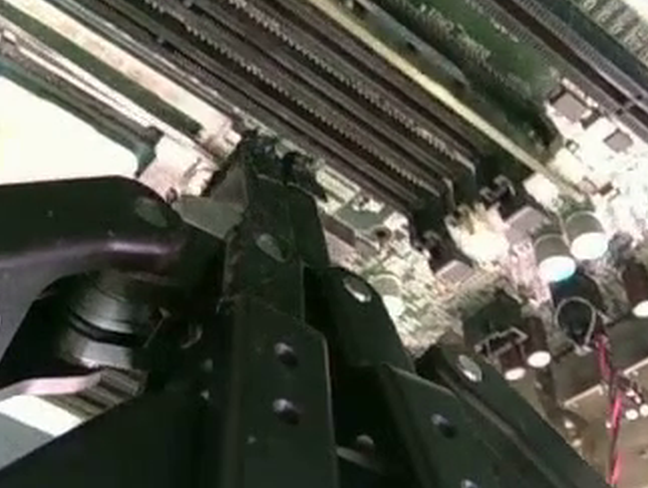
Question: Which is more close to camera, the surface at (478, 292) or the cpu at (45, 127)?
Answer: That's the cpu at (45, 127).

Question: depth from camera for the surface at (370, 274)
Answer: 20.8 centimeters, roughly.

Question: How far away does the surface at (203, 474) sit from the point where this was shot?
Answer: I'd say 7.3 centimeters.

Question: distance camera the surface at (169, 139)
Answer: I'd say 17.3 centimeters.

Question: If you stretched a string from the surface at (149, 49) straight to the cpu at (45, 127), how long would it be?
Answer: The distance is about 2.9 centimeters.

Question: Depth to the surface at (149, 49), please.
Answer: Roughly 16.3 centimeters.

